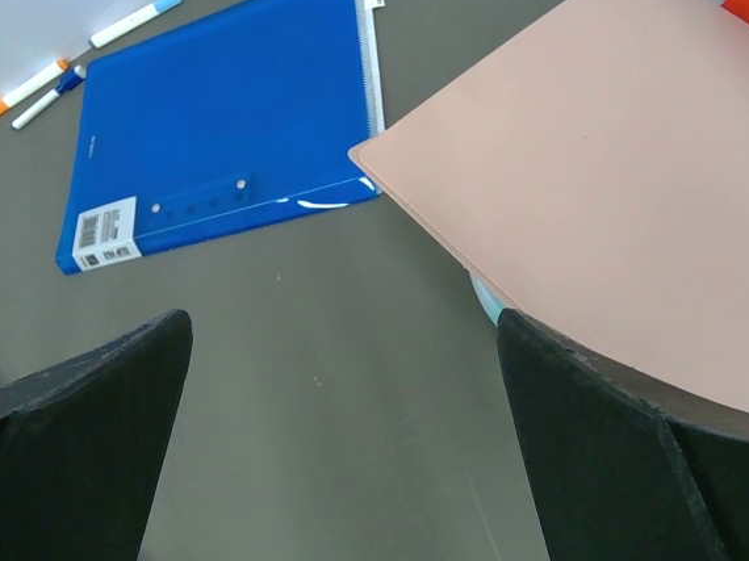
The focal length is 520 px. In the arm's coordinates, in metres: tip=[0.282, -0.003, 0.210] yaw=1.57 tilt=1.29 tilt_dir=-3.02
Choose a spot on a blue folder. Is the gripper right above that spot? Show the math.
Blue folder: at (220, 128)
Going straight down, the gripper lands at: (470, 396)
Offset right in the image ≈ -0.200 m
Offset up in the image ≈ 0.238 m
Image right, in the arm's axes = (cos(yaw), sin(yaw)) = (cos(1.57), sin(1.57)) = (0.001, 1.000)
Image up, in the arm's axes = (-sin(yaw), cos(yaw)) = (-1.000, 0.001)
Move = offset right × image right + offset up × image up = -0.200 × (0.001, 1.000) + 0.238 × (-1.000, 0.001) = (-0.238, -0.200) m
New position = tip + move = (0.282, -0.003) + (-0.238, -0.200) = (0.044, -0.203) m
Distance to move = √((-0.238)² + (-0.200)²) = 0.311 m
Lined up (within 0.02 m)? 0.311 ≥ 0.02, so no
